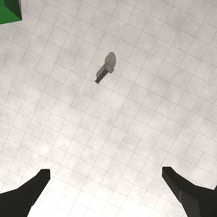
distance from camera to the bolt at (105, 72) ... 249 millimetres
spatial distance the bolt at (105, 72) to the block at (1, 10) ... 187 millimetres
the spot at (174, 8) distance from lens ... 249 millimetres
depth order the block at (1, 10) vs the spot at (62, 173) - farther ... The spot at (62, 173)
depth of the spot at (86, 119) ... 272 millimetres
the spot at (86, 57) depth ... 260 millimetres
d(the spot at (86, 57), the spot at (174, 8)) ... 173 millimetres
